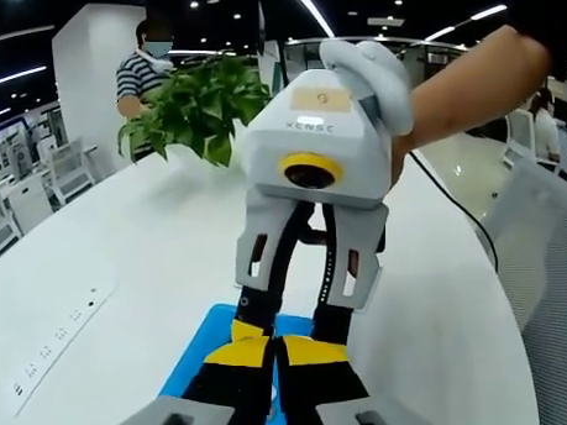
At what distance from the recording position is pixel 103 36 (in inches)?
77.04

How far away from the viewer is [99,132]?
2339 mm

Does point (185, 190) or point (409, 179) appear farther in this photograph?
point (185, 190)

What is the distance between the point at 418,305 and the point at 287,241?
8.44 inches

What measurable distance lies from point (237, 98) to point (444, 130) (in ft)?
1.574

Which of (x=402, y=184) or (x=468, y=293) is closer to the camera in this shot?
(x=468, y=293)

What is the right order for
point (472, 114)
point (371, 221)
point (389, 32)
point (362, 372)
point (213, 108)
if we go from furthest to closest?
1. point (389, 32)
2. point (213, 108)
3. point (362, 372)
4. point (472, 114)
5. point (371, 221)

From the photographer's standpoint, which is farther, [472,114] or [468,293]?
[468,293]

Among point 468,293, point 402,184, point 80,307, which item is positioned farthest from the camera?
point 402,184

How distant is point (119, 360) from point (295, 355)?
0.883 ft

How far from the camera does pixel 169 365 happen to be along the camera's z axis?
228mm

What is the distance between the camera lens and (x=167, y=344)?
0.828 feet

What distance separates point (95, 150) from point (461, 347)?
3.155 metres

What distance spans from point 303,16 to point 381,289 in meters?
5.395

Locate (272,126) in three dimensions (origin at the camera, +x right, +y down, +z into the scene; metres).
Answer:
(-0.004, -0.034, 0.100)

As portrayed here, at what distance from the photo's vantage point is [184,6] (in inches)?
115.93

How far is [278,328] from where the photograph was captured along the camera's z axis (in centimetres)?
22.7

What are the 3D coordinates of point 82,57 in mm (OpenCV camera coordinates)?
(-2278, -1811, 1917)

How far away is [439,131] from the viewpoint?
0.191 m

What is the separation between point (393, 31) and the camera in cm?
426.9

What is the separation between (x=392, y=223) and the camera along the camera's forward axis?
1.408 feet

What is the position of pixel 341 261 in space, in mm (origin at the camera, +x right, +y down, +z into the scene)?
(34, 28, 146)

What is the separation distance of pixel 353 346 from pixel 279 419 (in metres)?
0.107
